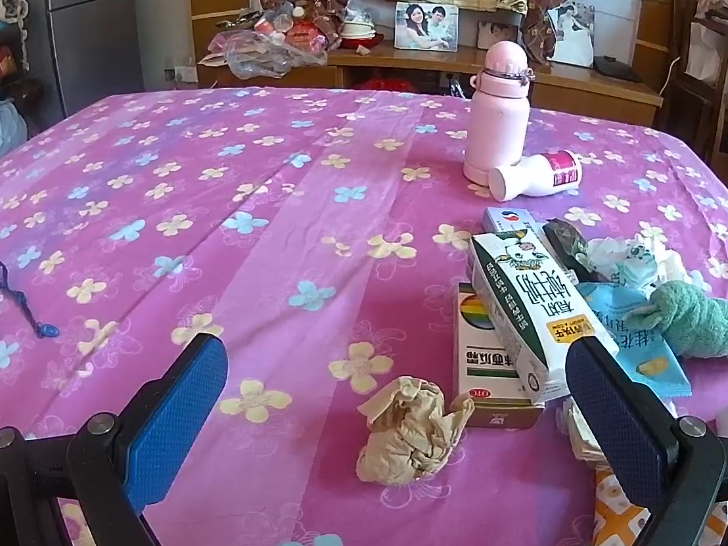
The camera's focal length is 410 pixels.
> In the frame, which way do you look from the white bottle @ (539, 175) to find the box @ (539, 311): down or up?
down
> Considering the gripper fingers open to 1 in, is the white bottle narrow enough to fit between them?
No.
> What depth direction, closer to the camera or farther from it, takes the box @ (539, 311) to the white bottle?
farther
